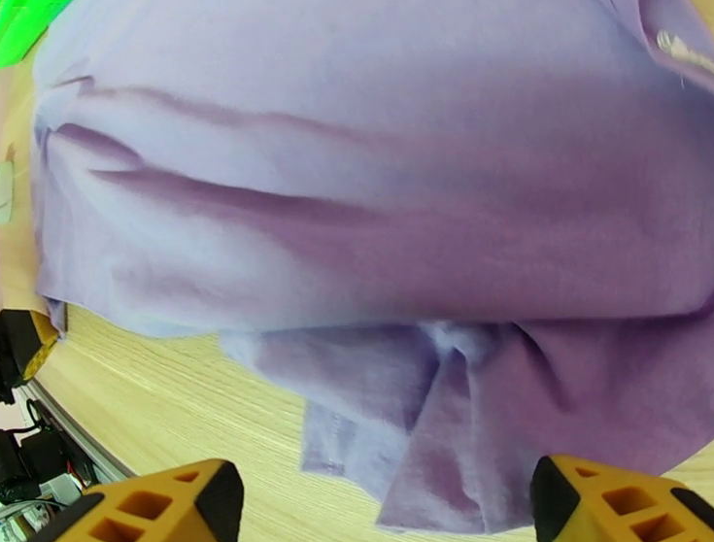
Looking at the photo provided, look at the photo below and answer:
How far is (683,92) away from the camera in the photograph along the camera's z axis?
0.287 ft

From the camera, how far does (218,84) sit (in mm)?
171

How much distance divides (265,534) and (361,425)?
0.415 feet

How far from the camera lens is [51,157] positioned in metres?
0.278

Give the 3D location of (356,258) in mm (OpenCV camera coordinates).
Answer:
(0, -4, 140)

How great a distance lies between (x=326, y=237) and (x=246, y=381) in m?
0.086

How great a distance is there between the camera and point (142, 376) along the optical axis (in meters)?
0.234

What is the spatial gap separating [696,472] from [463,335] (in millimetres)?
113

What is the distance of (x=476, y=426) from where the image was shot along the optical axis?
0.366ft

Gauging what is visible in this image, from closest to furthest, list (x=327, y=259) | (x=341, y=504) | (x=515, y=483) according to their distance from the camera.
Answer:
(x=515, y=483) < (x=327, y=259) < (x=341, y=504)

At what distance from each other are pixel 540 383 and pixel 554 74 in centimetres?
9.8

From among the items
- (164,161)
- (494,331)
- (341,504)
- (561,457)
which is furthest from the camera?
(164,161)

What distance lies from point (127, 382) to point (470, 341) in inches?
9.43

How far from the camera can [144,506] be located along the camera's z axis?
0.225 feet

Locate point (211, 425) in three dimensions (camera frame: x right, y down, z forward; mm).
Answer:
(-83, 85, 206)

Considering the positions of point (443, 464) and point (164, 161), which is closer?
point (443, 464)

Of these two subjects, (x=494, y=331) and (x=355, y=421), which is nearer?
(x=494, y=331)

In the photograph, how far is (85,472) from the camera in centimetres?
34.8

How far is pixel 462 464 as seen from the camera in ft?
0.368

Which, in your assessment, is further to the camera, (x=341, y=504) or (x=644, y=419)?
(x=341, y=504)

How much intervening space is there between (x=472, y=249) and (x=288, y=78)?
10.1 centimetres

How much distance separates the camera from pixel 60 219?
27.6 cm

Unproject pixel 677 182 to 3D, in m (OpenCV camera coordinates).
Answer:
(0.099, -0.029, 0.094)
